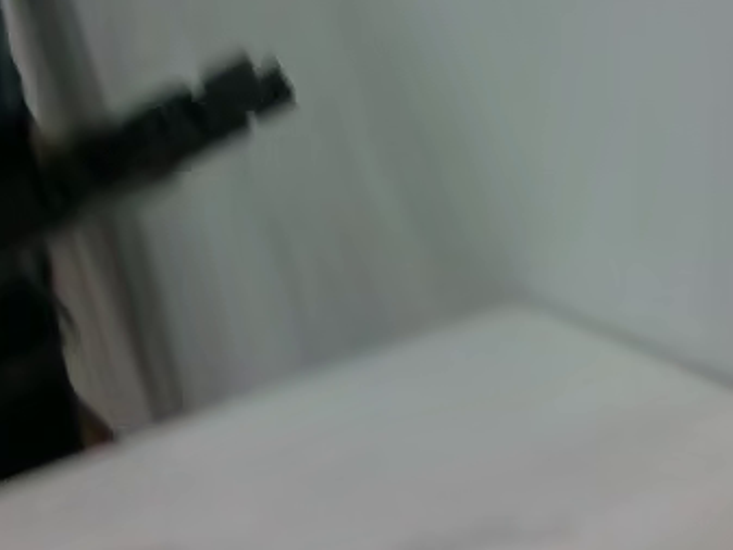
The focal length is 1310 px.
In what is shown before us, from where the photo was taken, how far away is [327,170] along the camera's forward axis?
1126 mm

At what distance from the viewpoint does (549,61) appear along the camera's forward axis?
2.593ft

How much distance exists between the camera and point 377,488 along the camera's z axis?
714 millimetres

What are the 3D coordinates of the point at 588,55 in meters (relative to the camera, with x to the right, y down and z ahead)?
(0.128, -0.127, 0.753)

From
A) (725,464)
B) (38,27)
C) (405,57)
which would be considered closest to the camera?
(725,464)

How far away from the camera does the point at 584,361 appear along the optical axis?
80.0 centimetres

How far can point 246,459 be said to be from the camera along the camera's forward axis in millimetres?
785

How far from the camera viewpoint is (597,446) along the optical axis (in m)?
0.70

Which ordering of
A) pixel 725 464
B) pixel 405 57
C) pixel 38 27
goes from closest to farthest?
pixel 725 464
pixel 405 57
pixel 38 27

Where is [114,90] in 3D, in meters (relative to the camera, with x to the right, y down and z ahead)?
(-0.299, -0.220, 1.569)

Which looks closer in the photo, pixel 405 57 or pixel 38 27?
pixel 405 57

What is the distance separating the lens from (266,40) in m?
1.15

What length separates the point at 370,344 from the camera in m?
1.16

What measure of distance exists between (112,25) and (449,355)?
802 millimetres

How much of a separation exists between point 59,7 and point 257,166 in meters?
0.53

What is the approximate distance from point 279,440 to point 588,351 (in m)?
0.20

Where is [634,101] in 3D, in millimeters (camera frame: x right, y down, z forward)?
(150, -98, 731)

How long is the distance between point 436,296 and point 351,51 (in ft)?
0.66

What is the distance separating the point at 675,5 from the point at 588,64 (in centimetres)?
8.9

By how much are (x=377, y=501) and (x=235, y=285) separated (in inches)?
29.34

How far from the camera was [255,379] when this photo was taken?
146.9 cm

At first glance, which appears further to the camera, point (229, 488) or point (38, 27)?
point (38, 27)

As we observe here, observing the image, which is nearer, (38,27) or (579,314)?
(579,314)
